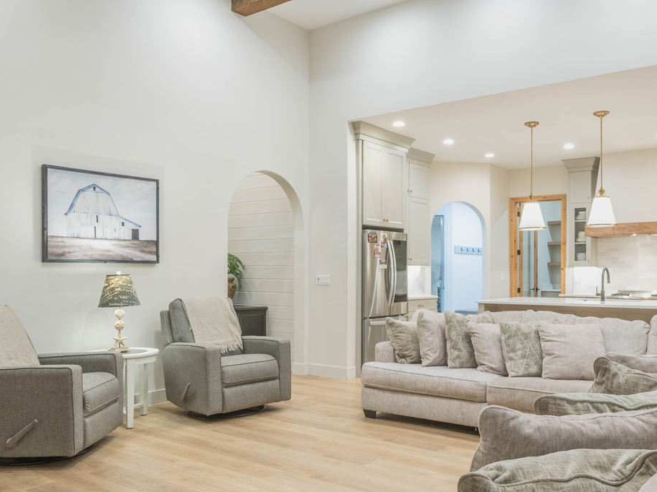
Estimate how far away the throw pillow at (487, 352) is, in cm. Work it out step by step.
Endpoints: (484, 322), (490, 373)
Actual size ≈ 37.9 cm
Size in pixels = √((490 - 484)² + (373 - 322)²) = 51 px
Focal length ≈ 650 px
Distance = focal length · actual size / size in pixels = 650 · 37.9 / 51 = 483.0 cm
